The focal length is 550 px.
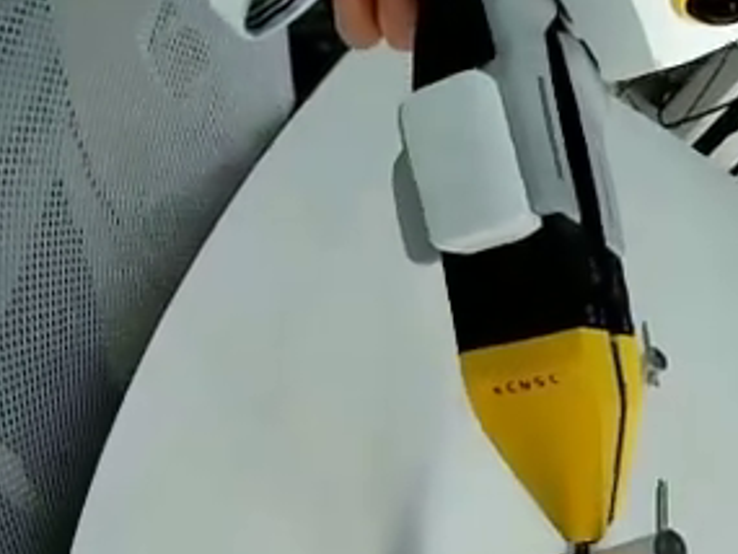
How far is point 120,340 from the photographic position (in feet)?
0.878

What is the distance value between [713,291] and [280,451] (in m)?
0.367

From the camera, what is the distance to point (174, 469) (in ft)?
0.694

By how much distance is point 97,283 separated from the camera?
0.831ft

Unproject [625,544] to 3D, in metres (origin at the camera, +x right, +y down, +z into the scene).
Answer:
(0.103, 0.116, 0.196)

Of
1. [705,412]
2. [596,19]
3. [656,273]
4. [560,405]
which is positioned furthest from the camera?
[656,273]

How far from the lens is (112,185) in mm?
257

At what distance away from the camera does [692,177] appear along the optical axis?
492 millimetres

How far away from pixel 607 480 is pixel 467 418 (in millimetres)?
174

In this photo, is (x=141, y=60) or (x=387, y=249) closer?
(x=141, y=60)

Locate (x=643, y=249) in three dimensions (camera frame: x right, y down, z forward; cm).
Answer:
(21.0, -2.4, 38.6)

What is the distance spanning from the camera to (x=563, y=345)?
0.092 meters

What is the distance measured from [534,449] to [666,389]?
27.2 cm

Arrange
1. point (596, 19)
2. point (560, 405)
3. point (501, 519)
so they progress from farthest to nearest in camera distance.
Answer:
point (501, 519), point (596, 19), point (560, 405)

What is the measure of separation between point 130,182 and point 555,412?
25.0 cm

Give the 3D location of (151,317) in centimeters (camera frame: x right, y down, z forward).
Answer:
(-12.1, 1.9, 28.4)

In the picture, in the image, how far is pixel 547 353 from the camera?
9.3 centimetres

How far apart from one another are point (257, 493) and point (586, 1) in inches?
8.27

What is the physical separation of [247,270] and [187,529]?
5.07 inches

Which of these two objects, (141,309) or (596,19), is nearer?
(596,19)

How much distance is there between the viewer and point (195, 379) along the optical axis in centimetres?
23.7

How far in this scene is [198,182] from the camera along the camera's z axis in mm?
308

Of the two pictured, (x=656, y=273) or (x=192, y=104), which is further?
(x=656, y=273)
